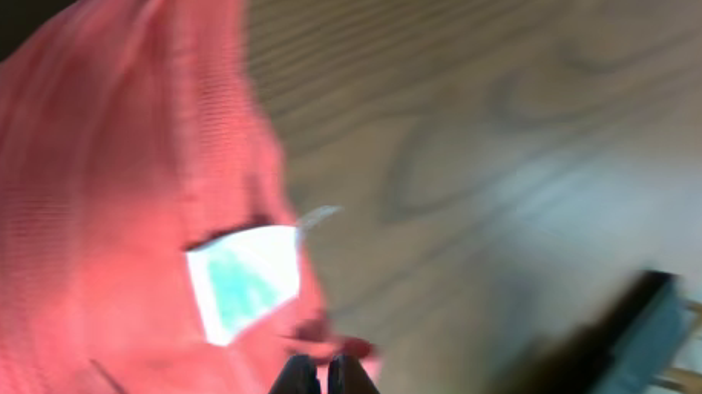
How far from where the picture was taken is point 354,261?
24.1 cm

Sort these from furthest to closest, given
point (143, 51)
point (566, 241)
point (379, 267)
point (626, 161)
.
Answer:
1. point (626, 161)
2. point (566, 241)
3. point (379, 267)
4. point (143, 51)

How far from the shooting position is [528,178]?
0.315 meters

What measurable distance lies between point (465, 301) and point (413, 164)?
3.49 inches

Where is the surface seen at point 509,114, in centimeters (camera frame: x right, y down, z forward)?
(9.4, -4.9, 30.2)

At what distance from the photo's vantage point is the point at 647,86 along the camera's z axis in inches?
15.58

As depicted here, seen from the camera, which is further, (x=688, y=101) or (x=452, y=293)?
(x=688, y=101)

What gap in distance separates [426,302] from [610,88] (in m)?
0.219

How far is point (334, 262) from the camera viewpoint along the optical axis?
0.234 metres

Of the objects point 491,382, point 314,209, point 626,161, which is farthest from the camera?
point 626,161

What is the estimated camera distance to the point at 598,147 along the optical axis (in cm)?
36.1

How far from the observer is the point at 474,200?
0.288 metres

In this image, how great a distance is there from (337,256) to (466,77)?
0.410 ft

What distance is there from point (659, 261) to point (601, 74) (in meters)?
0.176

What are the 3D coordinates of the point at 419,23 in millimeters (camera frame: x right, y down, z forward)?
(34, -88, 256)

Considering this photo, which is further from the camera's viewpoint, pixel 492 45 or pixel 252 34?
pixel 492 45

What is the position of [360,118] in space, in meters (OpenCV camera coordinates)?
(0.004, -0.037, 0.238)

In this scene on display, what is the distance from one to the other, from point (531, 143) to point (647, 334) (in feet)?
0.591

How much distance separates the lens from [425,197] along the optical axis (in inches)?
10.46

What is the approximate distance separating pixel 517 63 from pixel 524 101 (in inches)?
0.93

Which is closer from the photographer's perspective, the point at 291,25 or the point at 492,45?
the point at 291,25

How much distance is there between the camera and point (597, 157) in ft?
1.182

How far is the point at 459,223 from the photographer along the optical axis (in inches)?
11.09
